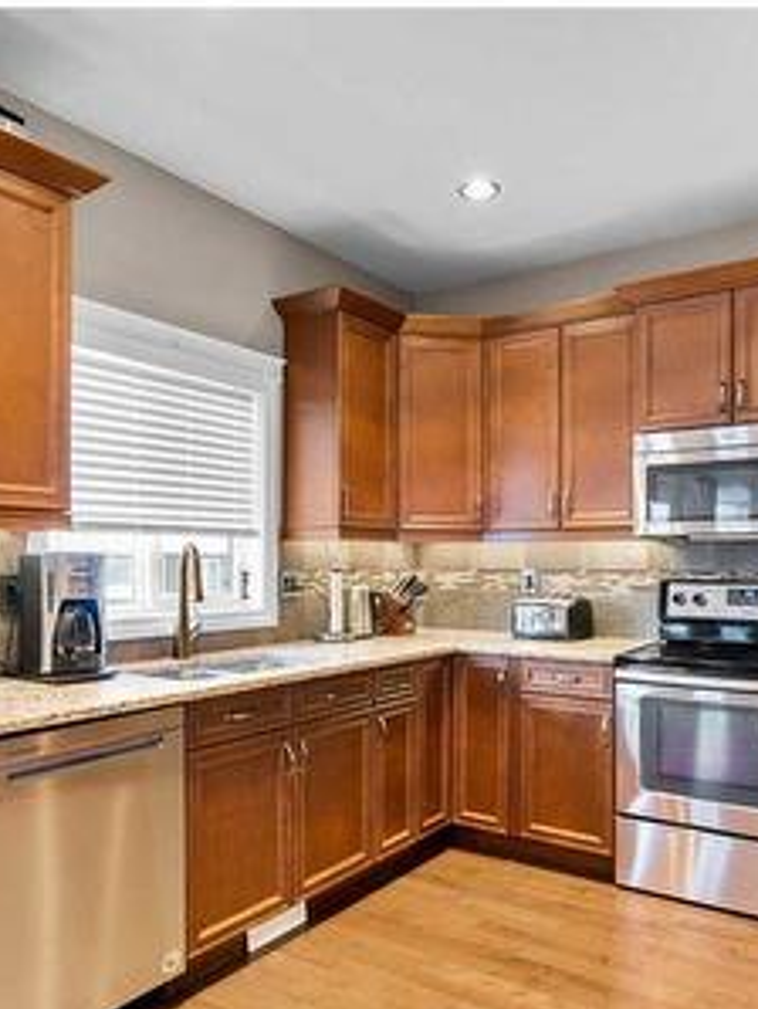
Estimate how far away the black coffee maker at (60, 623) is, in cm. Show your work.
Opposite edges: (60, 551), (60, 678)
Real span ≈ 38.1 cm
Span in the image = 678 - 551 = 127 px
Focal length ≈ 800 px
Distance = focal length * real span / span in the image = 800 * 38.1 / 127 = 240.0 cm
